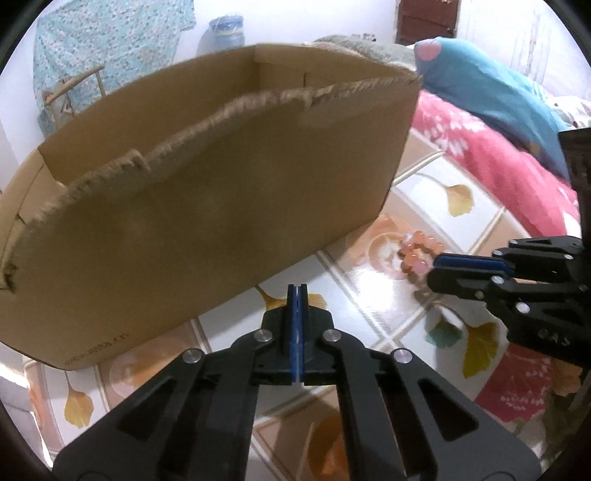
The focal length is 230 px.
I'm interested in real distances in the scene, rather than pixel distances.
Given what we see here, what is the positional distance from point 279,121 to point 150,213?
52 mm

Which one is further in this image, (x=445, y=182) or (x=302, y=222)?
(x=445, y=182)

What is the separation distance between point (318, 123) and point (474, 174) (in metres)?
0.287

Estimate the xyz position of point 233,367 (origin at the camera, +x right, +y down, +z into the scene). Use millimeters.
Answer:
(-21, 42, 62)

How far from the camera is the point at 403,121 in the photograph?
10.7 centimetres

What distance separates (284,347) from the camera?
0.076m

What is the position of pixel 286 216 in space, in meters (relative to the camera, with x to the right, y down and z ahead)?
(-0.005, -0.009, 0.108)

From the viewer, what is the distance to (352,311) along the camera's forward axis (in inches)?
5.21

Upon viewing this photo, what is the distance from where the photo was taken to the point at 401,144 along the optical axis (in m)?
0.123

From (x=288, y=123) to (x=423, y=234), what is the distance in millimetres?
149

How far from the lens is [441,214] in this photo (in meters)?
0.176

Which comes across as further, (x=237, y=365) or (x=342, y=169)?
(x=342, y=169)

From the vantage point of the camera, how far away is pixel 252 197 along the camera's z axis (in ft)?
0.283

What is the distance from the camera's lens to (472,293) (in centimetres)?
10.0

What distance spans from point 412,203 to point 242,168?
167 mm

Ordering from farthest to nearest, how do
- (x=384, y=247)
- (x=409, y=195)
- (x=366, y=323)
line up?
(x=409, y=195) → (x=384, y=247) → (x=366, y=323)

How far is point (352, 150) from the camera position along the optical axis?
0.328ft
